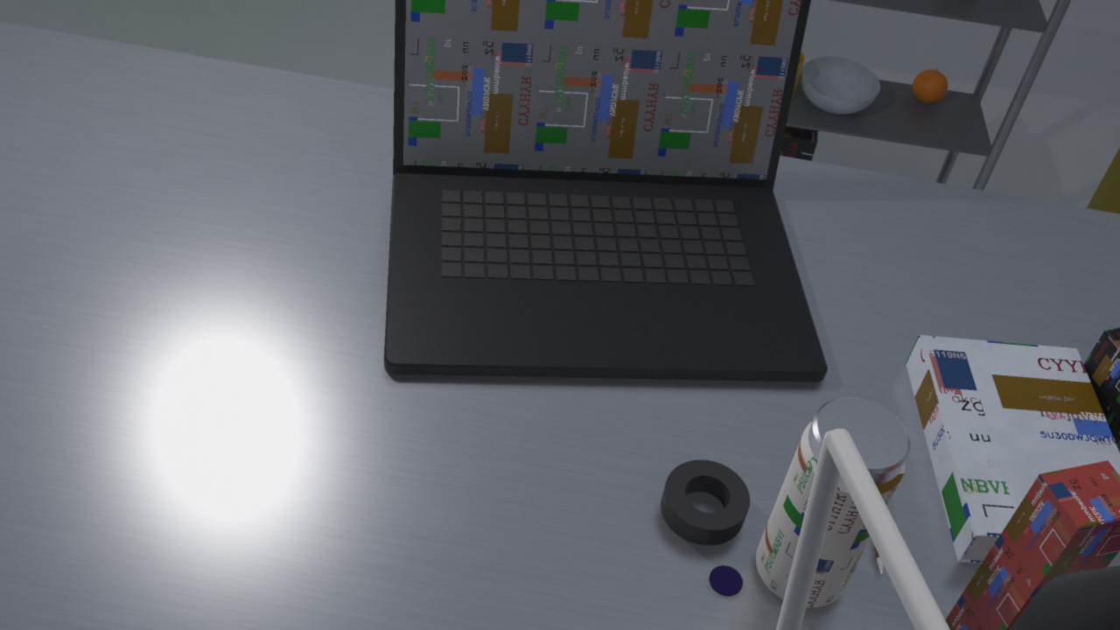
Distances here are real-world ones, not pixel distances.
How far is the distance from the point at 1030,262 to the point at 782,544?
0.469 m

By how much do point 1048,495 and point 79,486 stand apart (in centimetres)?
61.2

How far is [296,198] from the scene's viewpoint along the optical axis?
1.028 metres

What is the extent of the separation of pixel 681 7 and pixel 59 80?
591 millimetres

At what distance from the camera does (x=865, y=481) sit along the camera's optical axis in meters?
0.517

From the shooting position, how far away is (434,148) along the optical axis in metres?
1.038

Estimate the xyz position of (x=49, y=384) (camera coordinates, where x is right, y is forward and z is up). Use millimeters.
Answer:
(-372, 854, -51)

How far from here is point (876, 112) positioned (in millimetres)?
2212

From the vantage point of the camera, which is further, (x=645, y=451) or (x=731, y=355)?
(x=731, y=355)

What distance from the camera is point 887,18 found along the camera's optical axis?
300.4 centimetres

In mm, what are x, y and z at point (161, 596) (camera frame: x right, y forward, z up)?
(-253, 744, -178)

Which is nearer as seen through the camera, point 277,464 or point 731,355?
point 277,464

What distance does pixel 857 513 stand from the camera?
0.706m

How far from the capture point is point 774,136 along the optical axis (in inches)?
41.83

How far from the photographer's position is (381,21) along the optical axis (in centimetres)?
274.5

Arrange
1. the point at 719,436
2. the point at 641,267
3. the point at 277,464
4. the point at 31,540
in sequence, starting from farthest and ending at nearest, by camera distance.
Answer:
the point at 641,267 > the point at 719,436 > the point at 277,464 > the point at 31,540

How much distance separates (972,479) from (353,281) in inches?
19.76
